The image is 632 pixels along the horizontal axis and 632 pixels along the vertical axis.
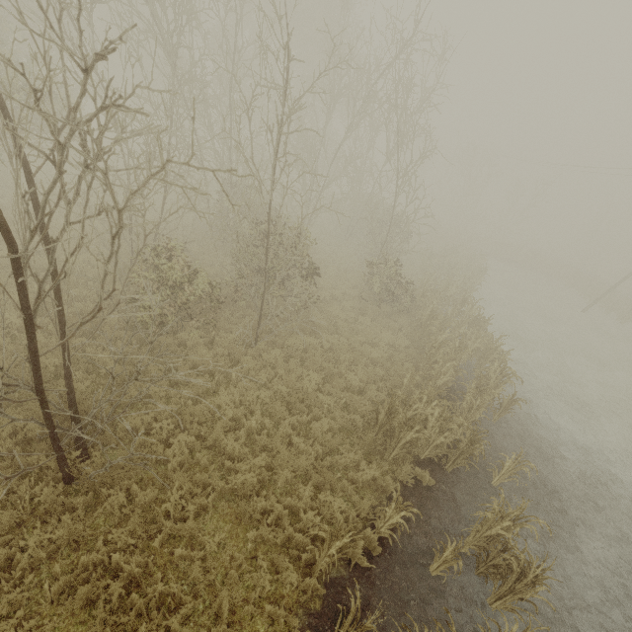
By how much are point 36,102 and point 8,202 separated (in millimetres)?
15785

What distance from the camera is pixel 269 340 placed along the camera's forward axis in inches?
423

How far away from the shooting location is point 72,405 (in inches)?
231

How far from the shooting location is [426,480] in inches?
314

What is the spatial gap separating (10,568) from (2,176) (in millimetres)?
19217

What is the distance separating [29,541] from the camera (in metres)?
4.70

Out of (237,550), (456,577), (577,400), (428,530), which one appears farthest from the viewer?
(577,400)

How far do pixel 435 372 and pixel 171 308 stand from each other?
8562 millimetres

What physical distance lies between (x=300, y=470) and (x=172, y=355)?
12.7 feet

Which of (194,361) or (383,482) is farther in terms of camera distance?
(194,361)

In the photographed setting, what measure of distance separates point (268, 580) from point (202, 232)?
1613cm

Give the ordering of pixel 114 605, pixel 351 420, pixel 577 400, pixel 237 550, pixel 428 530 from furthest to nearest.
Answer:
pixel 577 400
pixel 351 420
pixel 428 530
pixel 237 550
pixel 114 605

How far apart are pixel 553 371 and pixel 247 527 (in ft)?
54.7

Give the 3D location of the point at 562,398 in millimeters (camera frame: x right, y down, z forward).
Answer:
(10873, 3639, 13945)

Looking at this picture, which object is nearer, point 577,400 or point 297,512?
point 297,512

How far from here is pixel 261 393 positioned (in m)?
8.36

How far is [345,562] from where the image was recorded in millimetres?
6090

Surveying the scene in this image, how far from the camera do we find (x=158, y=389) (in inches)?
306

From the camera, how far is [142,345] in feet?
31.1

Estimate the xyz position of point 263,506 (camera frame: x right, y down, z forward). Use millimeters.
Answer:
(-1060, 3814, 6340)

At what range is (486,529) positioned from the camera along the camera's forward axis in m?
6.52

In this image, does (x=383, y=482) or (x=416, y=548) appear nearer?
(x=416, y=548)

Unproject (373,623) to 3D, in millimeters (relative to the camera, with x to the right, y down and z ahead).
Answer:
(996, 5304, 5449)
